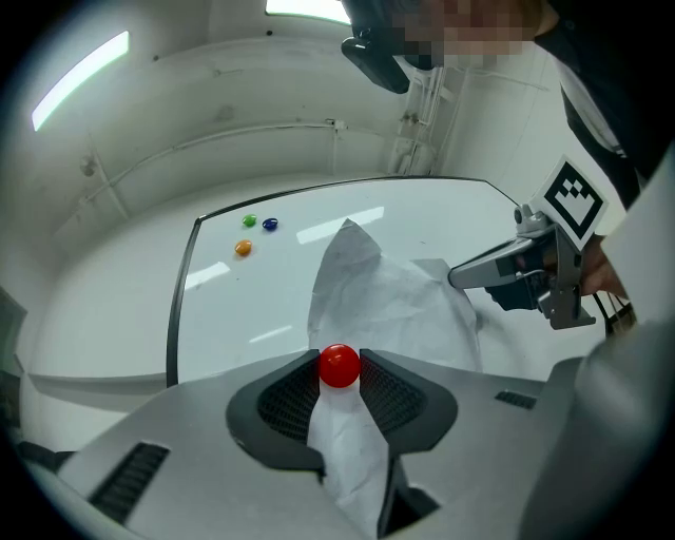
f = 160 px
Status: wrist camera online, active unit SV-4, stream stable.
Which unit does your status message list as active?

SV-4

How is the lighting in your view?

Bright, with glare on the board

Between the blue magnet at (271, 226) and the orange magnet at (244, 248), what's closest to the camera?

The orange magnet.

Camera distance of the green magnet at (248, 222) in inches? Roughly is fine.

11 inches.

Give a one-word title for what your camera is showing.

Whiteboard

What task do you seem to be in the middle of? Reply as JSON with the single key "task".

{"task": "attaching a sheet of paper to a whiteboard with a magnet"}

